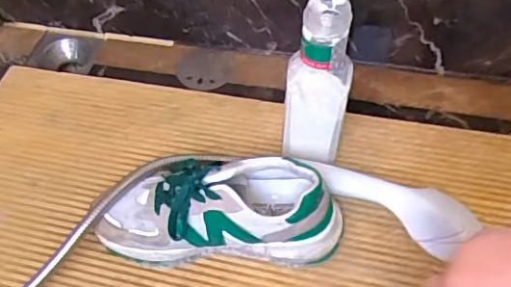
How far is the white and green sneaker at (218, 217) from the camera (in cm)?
52.3
